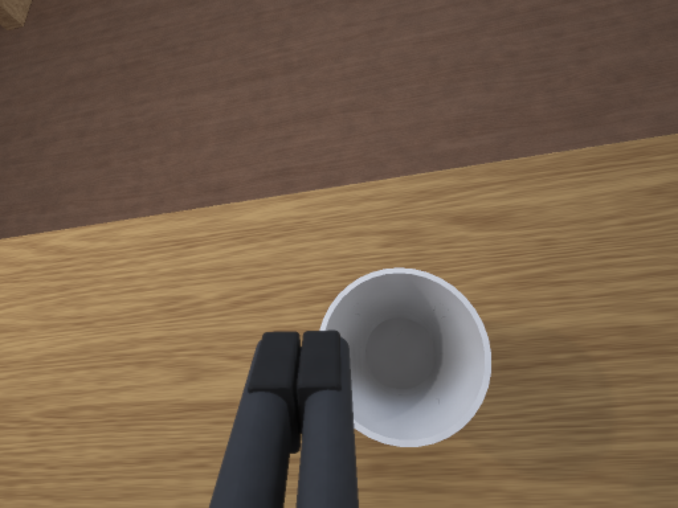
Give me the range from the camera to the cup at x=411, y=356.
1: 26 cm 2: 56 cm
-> 1: 26 cm
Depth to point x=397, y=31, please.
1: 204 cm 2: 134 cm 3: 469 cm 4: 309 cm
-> 2: 134 cm
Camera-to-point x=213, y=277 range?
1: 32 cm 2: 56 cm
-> 1: 32 cm
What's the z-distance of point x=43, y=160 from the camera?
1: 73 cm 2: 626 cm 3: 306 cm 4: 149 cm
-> 4: 149 cm
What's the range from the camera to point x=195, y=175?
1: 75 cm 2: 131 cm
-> 2: 131 cm
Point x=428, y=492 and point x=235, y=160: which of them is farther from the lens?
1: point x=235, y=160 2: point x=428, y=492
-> 1: point x=235, y=160
